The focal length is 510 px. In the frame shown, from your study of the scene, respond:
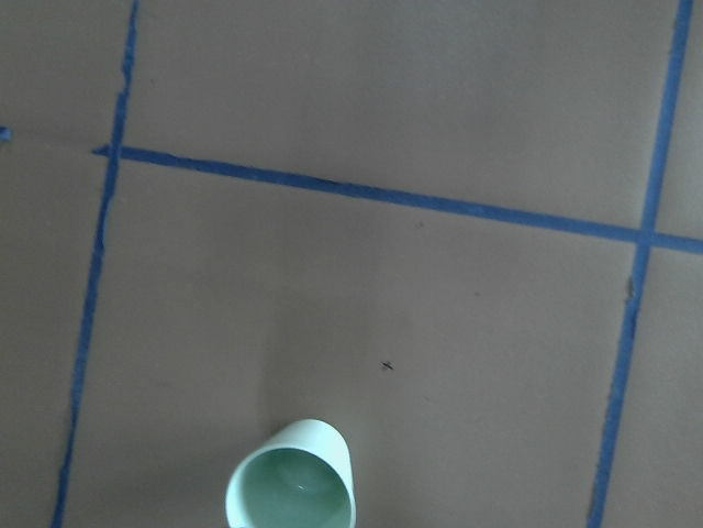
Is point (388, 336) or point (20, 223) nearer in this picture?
point (388, 336)

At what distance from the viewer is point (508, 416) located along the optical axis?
1.210 feet

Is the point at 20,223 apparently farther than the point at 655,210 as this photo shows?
Yes

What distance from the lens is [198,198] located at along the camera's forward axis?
38.9 centimetres

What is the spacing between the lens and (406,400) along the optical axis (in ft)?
1.23

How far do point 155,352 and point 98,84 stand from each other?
214 mm

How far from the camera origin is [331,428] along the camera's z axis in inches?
14.59

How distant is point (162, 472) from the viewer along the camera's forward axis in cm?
39.1

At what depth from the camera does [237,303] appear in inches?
15.21

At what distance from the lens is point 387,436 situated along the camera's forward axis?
376 mm

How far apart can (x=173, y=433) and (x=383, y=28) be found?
0.35 metres

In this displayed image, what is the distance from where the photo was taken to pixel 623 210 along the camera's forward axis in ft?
1.19

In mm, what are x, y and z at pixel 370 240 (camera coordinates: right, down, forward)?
(13, -16, 377)

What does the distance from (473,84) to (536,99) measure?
46mm

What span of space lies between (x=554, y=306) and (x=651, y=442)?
11.8cm

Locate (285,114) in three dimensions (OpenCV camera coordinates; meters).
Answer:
(-0.051, -0.111, 0.383)

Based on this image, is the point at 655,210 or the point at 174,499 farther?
the point at 174,499

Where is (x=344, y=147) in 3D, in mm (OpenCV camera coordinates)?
(-6, -85, 379)

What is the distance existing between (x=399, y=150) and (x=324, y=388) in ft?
0.61

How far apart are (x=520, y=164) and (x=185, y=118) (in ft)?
0.83

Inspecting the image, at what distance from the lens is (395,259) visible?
0.38 meters

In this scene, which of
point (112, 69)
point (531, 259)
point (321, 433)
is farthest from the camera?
point (112, 69)

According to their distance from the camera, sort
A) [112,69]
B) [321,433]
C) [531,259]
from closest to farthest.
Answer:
1. [321,433]
2. [531,259]
3. [112,69]
